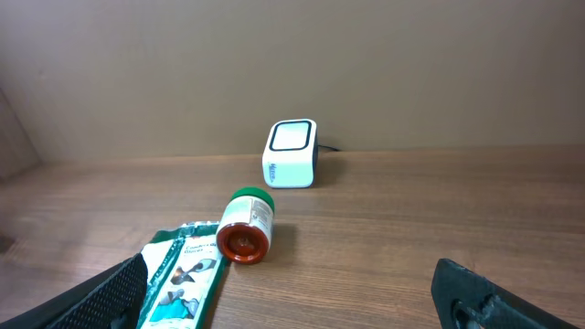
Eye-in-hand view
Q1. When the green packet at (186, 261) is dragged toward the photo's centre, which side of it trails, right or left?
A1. Left

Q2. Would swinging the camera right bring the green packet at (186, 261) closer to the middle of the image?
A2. No

